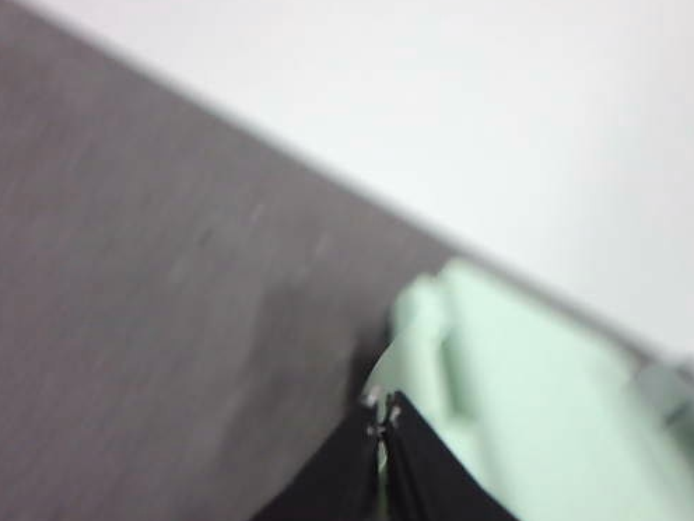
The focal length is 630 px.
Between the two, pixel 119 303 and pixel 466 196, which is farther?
pixel 466 196

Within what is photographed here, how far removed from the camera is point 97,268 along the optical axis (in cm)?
35.1

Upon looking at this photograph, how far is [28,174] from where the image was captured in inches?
15.37

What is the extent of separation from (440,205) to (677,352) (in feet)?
1.341

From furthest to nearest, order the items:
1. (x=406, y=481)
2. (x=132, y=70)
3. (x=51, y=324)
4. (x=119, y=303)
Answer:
1. (x=132, y=70)
2. (x=119, y=303)
3. (x=51, y=324)
4. (x=406, y=481)

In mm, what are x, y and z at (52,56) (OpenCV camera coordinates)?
(-243, -169, 544)

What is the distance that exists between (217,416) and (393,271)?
27.3 centimetres

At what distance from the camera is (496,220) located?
76.7 centimetres

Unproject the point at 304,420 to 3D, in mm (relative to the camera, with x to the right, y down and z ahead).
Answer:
(-23, 85, 341)

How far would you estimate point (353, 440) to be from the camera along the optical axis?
0.099 metres

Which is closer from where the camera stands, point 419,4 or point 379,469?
point 379,469

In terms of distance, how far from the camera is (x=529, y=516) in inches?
9.22

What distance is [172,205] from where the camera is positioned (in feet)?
1.497

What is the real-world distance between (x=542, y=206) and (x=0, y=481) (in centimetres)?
65.2

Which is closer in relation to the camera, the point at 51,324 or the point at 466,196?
the point at 51,324

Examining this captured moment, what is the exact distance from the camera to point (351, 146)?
0.725 meters

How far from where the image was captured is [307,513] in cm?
8.0

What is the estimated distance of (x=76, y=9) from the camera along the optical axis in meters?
0.657

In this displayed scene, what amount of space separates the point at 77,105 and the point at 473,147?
0.419 metres

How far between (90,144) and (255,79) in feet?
0.894

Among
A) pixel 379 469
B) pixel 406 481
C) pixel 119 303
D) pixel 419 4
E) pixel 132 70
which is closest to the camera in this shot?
pixel 406 481

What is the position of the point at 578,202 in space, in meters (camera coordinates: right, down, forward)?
(0.280, -0.070, 0.756)

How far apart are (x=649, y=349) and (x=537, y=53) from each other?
0.442m
